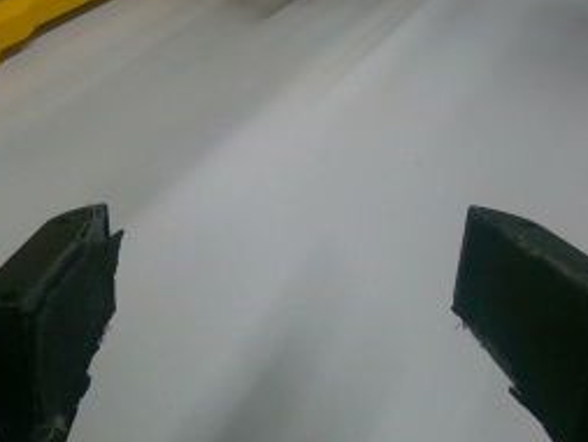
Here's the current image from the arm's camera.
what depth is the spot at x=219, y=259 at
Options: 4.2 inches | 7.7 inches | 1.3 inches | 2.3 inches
7.7 inches
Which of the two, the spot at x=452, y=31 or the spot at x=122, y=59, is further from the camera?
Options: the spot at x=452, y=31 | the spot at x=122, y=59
the spot at x=452, y=31
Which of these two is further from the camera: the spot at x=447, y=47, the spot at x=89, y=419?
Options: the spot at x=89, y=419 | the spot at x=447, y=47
the spot at x=447, y=47
